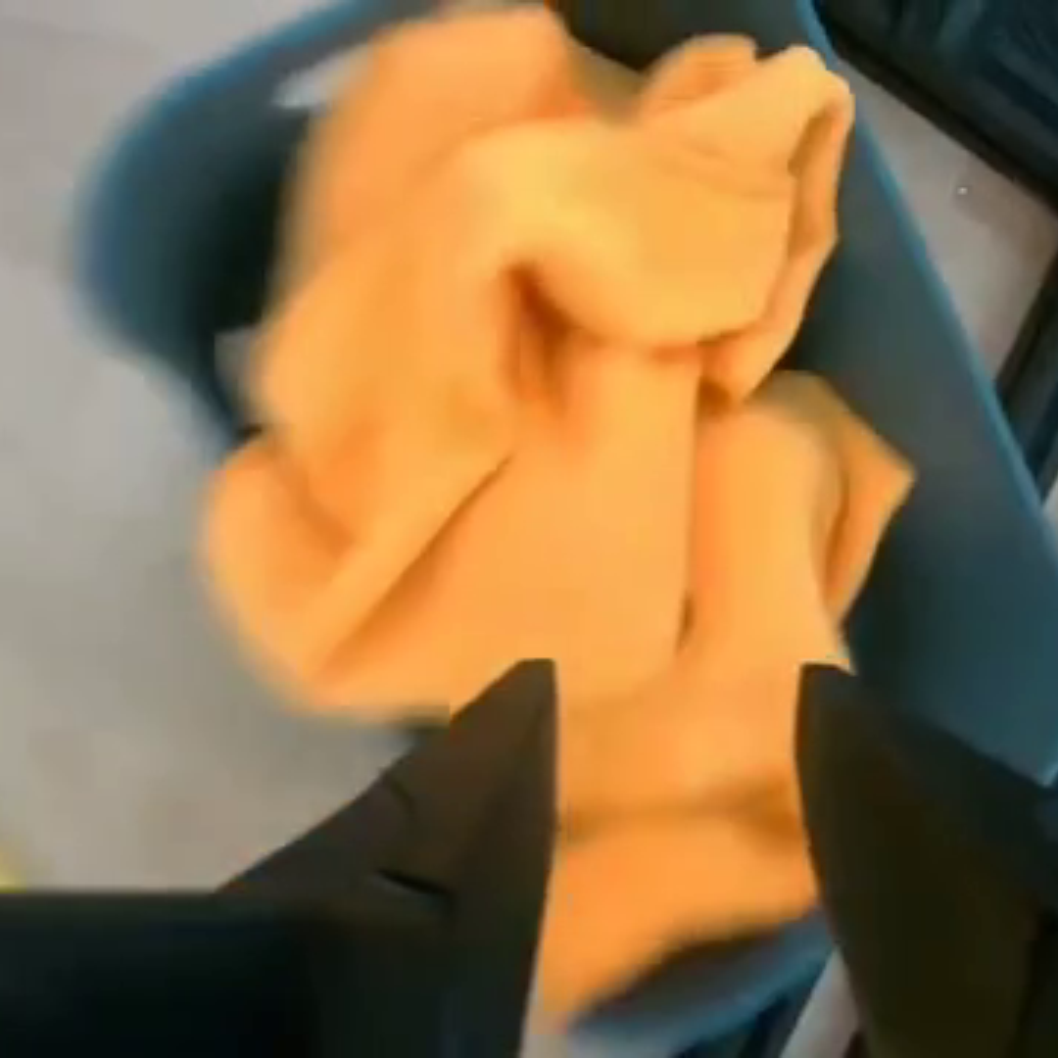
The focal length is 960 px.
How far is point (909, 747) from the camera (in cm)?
8.3
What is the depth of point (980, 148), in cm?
27.4
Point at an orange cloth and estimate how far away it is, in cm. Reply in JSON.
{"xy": [530, 504], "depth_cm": 18.0}
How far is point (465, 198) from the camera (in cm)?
17.4
